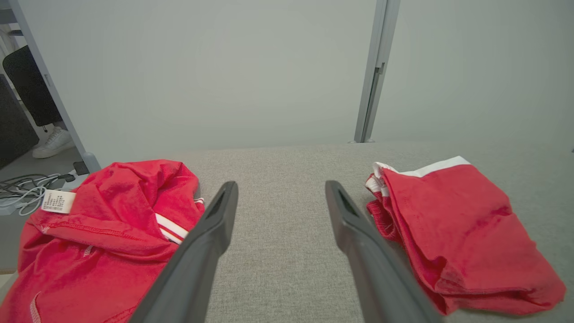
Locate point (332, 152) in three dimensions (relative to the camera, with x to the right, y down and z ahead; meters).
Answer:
(0.095, -0.041, 0.464)

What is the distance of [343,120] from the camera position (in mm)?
782

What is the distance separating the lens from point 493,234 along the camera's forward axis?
0.214 m

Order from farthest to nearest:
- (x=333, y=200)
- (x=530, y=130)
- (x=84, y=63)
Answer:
1. (x=530, y=130)
2. (x=84, y=63)
3. (x=333, y=200)

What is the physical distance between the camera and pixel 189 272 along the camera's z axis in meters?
0.063

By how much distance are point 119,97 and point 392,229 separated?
838 mm

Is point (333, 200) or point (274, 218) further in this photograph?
point (274, 218)

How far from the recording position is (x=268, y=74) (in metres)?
0.680

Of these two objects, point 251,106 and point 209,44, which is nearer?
point 209,44

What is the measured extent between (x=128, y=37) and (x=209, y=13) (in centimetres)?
24.2

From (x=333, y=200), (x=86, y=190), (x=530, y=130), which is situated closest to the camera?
(x=333, y=200)

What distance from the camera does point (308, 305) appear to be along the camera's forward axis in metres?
0.203

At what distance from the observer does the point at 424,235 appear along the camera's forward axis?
0.214m

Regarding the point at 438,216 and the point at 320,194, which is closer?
the point at 438,216

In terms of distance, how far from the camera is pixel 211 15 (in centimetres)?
58.8

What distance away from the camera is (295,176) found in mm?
375

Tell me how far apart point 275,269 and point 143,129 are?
0.741 m

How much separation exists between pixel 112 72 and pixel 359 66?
0.756 meters

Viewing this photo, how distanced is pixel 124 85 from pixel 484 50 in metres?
1.152

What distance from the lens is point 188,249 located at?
0.069 metres

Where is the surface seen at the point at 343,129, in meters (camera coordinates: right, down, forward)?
(0.206, -0.153, 0.801)

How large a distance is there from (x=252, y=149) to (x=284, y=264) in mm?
294

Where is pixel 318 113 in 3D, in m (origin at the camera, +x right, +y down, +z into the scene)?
(0.108, -0.202, 0.758)
